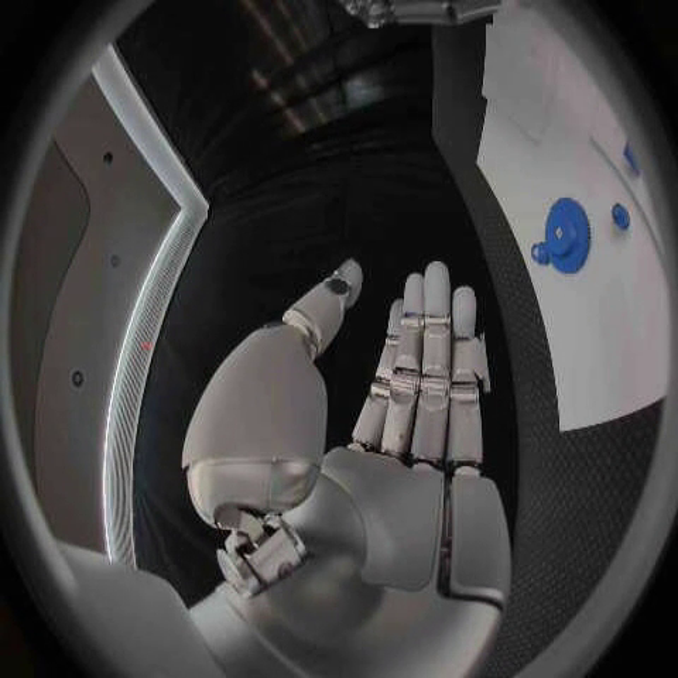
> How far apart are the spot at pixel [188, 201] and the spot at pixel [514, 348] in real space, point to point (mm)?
The vector from the spot at pixel [188, 201] to the spot at pixel [514, 348] has a length of 2308 millimeters.
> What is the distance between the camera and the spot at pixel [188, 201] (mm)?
In camera coordinates, the spot at pixel [188, 201] has a depth of 1310 millimeters.
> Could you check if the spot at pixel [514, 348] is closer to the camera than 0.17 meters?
no
